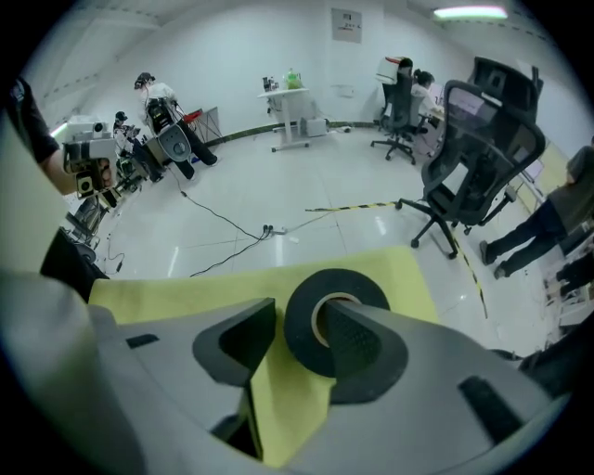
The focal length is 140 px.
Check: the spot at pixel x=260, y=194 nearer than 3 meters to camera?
Yep

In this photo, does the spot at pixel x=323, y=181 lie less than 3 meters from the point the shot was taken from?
Yep

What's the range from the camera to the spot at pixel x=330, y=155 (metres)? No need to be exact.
Roughly 1.6 meters

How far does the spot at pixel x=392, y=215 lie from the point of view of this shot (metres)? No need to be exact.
Roughly 1.0 meters

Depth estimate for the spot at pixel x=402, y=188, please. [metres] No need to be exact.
Roughly 1.2 meters

